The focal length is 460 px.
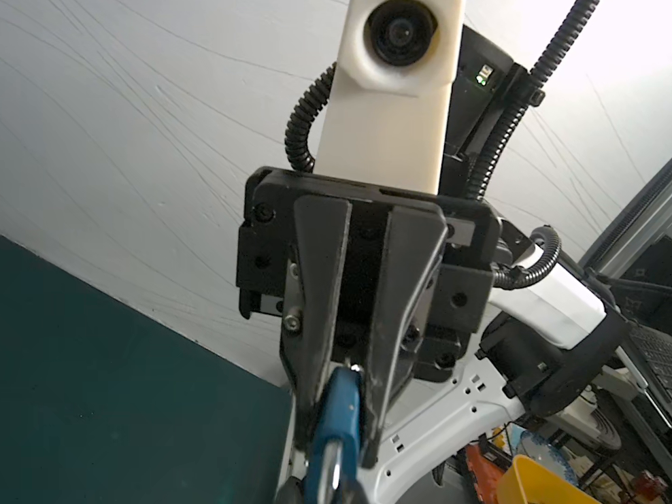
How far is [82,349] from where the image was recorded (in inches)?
24.52

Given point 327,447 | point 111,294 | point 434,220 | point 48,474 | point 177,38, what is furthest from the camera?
point 111,294

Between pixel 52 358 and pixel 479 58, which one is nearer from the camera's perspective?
pixel 479 58

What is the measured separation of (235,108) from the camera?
2.202ft

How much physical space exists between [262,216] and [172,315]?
0.690m

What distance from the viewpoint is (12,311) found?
0.606 m

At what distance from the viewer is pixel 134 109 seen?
678 mm

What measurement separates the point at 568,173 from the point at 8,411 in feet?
2.570

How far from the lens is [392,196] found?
17.6 cm

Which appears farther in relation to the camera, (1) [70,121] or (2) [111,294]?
(2) [111,294]

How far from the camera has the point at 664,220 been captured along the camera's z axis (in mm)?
679

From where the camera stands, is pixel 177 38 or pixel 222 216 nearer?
pixel 177 38

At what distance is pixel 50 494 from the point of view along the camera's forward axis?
466 millimetres

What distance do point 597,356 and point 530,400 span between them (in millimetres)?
77

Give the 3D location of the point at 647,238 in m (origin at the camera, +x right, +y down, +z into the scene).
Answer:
(0.456, -0.019, 0.691)

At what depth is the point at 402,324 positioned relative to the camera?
0.135m

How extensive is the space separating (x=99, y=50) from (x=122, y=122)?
0.097 m

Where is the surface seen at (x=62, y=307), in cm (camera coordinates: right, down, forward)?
(-40.3, 7.5, 65.7)

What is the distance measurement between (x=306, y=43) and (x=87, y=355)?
50.4 cm

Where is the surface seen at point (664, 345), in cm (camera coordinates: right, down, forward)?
(53.9, 14.4, 77.7)

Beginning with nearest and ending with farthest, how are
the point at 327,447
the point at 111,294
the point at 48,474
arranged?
the point at 327,447 → the point at 48,474 → the point at 111,294

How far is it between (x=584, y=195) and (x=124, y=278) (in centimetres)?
75.5

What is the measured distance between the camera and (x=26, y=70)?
0.664m
